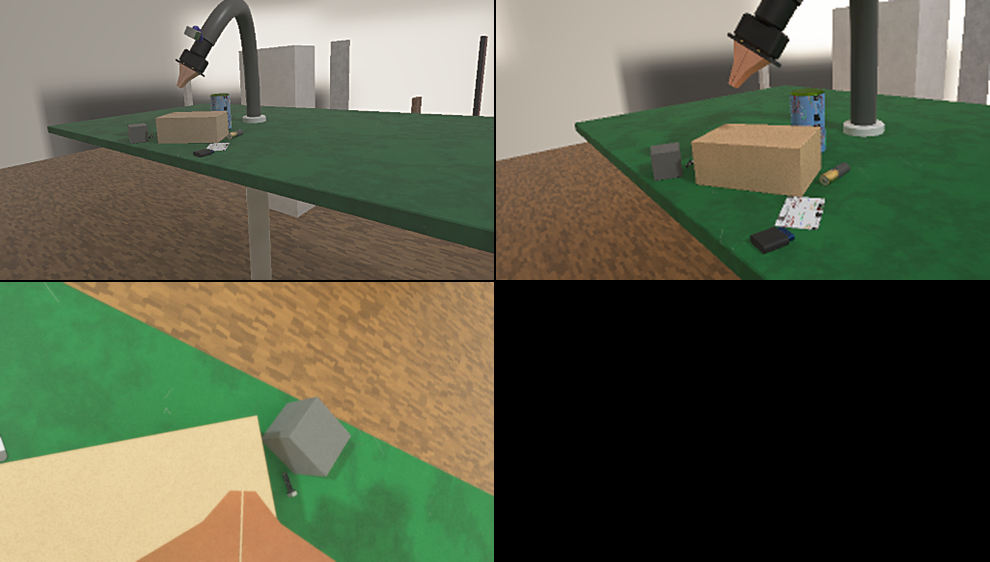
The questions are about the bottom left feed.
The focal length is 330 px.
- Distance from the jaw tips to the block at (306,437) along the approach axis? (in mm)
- 155 millimetres
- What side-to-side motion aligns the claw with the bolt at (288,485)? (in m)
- 0.044 metres to the right
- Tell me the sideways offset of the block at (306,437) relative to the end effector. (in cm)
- 5.5 centimetres to the right
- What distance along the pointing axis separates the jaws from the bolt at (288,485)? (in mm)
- 180 millimetres
